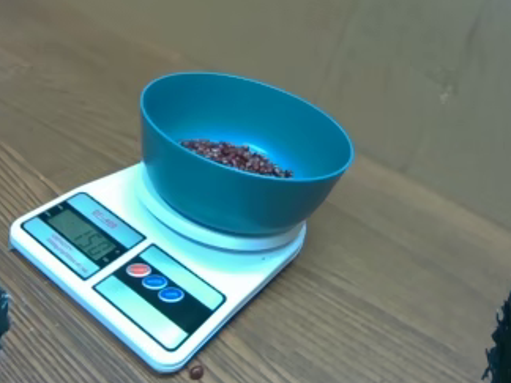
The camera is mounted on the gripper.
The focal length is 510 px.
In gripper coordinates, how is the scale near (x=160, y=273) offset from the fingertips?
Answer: Using the gripper's own axes, the move from the fingertips to the scale near (x=160, y=273) is 2.6 inches left, 6.4 inches down and 7.6 inches forward.
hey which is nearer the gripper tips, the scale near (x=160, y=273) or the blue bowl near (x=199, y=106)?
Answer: Closer one's the scale.
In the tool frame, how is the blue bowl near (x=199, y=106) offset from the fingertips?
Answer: Move 2.1 inches left, 4.2 inches down and 13.8 inches forward.
